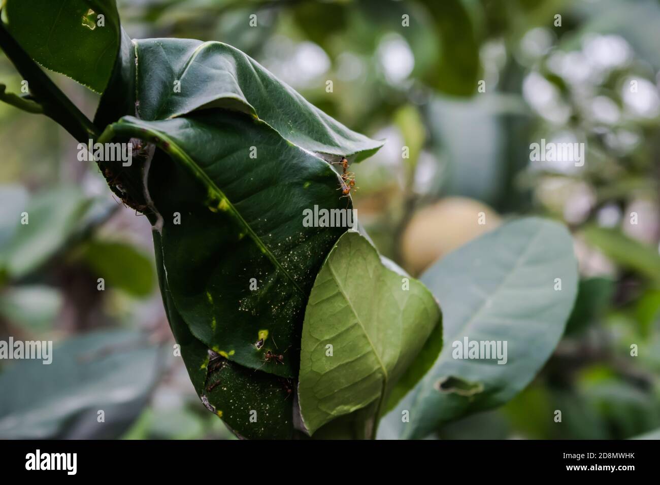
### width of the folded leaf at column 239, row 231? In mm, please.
44

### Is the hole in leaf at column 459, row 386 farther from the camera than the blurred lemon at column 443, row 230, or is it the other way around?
blurred lemon

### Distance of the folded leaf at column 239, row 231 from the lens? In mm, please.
202

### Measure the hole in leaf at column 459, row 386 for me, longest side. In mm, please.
15

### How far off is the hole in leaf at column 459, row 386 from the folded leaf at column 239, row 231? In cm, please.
10.5

